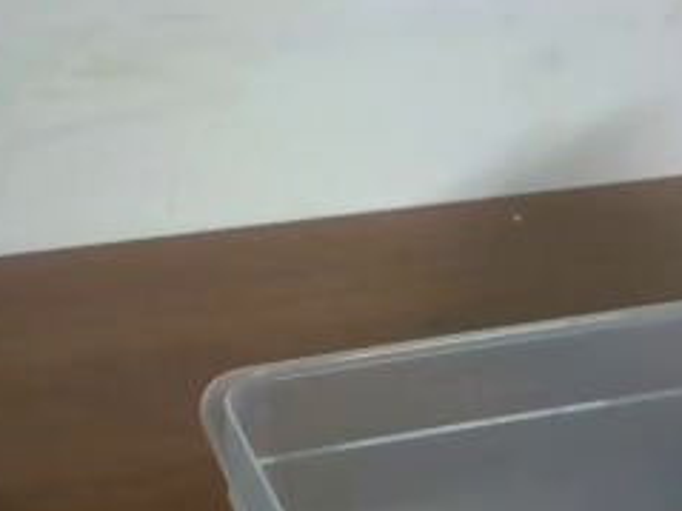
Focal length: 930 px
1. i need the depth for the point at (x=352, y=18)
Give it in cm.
63.2 cm
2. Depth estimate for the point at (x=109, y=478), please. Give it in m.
0.387 m
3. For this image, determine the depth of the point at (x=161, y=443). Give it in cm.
41.2 cm
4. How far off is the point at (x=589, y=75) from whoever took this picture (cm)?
71.4 cm
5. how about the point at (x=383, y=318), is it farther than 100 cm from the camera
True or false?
False
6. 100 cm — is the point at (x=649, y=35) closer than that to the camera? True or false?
True
